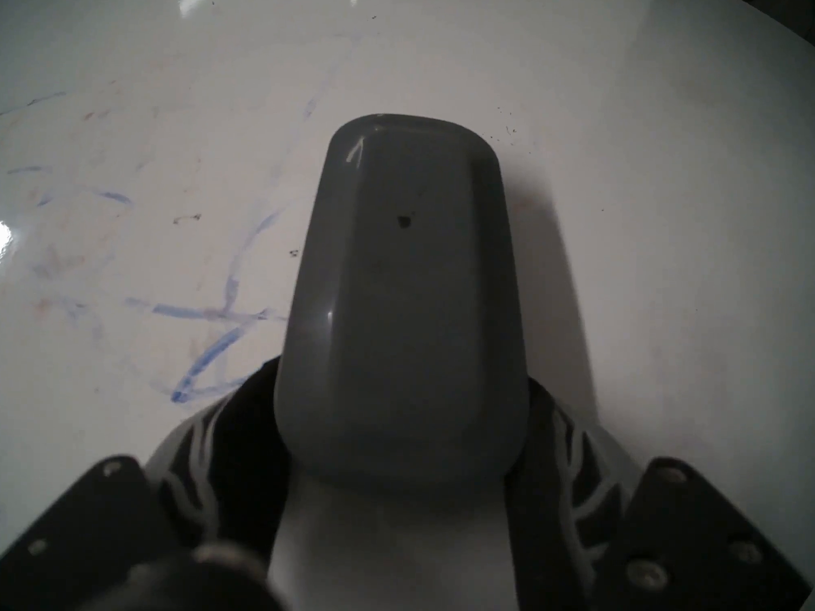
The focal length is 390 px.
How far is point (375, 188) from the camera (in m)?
0.114
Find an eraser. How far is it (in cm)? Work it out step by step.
Pixel: (400, 303)
Edge pixels: (295, 289), (521, 317)
Span in the image = sqrt((521 - 295)**2 + (317 - 289)**2) = 228 px
Actual span ~ 6.0 cm
Depth = focal length * actual span / span in the image = 390 * 6.0 / 228 = 10.3 cm
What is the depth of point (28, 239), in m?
0.124
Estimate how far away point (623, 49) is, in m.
0.248
